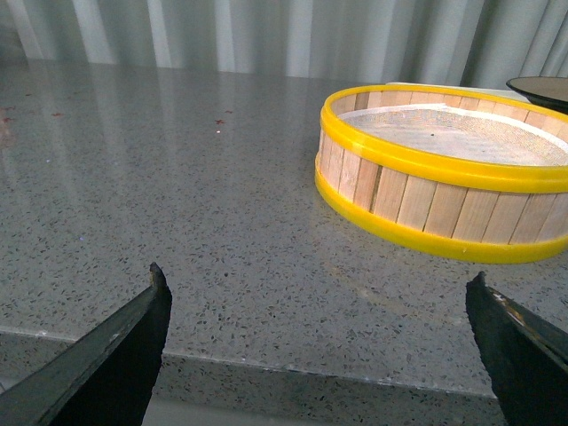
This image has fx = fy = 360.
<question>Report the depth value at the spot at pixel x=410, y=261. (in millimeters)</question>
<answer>227 mm</answer>
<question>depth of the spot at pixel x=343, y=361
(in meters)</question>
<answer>0.161 m</answer>
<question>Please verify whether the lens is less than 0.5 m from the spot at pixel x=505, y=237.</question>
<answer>Yes</answer>
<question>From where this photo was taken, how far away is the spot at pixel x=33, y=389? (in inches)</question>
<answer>2.4 in</answer>
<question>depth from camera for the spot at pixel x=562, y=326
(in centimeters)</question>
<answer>18.6 cm</answer>
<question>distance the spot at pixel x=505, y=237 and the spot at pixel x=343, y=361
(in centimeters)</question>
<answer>13.6 cm</answer>
